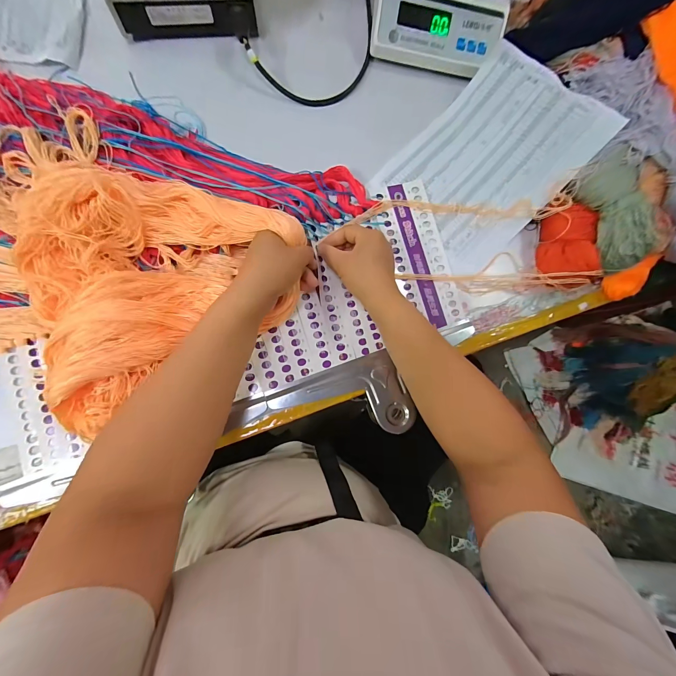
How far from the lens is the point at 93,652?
0.155 meters

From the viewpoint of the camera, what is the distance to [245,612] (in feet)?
0.648

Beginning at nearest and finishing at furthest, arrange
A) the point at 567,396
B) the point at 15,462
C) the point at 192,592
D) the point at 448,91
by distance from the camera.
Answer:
the point at 192,592, the point at 15,462, the point at 448,91, the point at 567,396

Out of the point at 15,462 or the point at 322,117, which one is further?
the point at 322,117

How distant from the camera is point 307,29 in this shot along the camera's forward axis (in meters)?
0.447

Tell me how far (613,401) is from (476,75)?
107.4cm

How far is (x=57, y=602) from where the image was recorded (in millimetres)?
160

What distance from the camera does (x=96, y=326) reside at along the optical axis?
1.010ft

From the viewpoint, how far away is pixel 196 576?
0.781 feet

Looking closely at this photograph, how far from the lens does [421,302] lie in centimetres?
41.9

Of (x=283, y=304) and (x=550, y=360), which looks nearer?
(x=283, y=304)

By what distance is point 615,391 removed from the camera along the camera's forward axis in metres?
0.973

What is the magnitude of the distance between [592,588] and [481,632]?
87 mm

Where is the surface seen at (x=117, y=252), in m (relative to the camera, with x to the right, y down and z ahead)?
(-0.254, -0.099, 0.344)

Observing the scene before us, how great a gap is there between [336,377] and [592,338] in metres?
1.086

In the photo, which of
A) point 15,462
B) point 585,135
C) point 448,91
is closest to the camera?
point 15,462

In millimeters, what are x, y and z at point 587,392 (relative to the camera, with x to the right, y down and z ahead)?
(850, 186, 1015)

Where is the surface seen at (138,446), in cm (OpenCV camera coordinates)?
(-16.6, 9.1, 24.9)

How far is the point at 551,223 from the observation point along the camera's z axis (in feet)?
1.423

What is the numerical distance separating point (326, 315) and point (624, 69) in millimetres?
506

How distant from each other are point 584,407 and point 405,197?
3.482ft

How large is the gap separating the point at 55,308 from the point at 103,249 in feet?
0.263

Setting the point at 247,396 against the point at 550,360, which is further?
the point at 550,360
